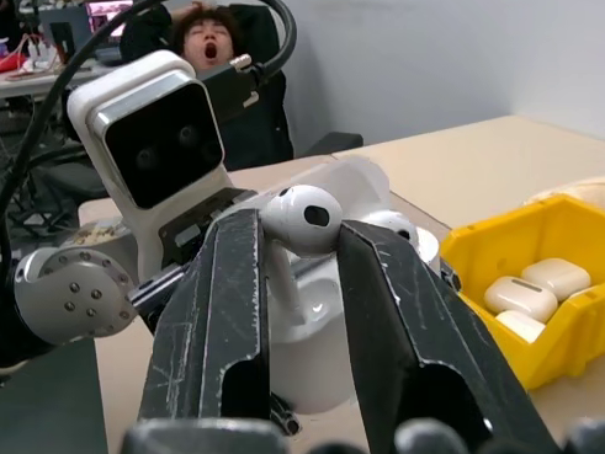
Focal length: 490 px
Can you tell me which is farther away, point [85, 320] or point [320, 171]?
Answer: point [85, 320]
For my depth test, please say which of point [463, 327] and point [254, 99] is the farther object.
Answer: point [254, 99]
I'd like the distance from the camera to point [577, 287].
Answer: 415 mm
Given point [180, 240] and point [170, 283], return the one farther from the camera.
Answer: point [180, 240]
How far is point [320, 171] away from point [85, 320]?
Answer: 186 mm
How far apart are point [577, 287] and point [254, 99] in real space, point to point?
Answer: 338 mm
